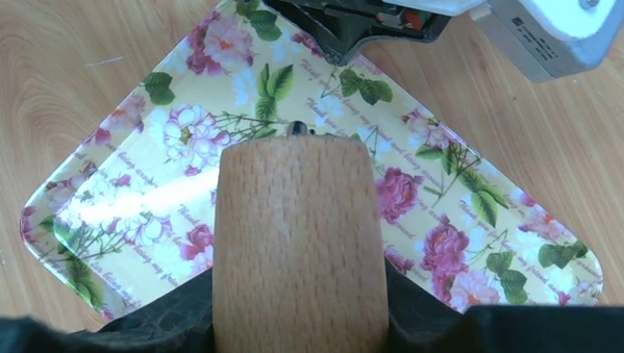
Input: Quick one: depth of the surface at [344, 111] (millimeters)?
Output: Roughly 286 mm
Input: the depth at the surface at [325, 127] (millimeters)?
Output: Roughly 284 mm
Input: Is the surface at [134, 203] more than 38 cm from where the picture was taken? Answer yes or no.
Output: No
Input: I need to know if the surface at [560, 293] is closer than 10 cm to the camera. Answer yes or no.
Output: No
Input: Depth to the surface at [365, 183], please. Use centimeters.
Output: Roughly 9.2 cm
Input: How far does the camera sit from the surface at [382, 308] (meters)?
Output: Roughly 0.085 m
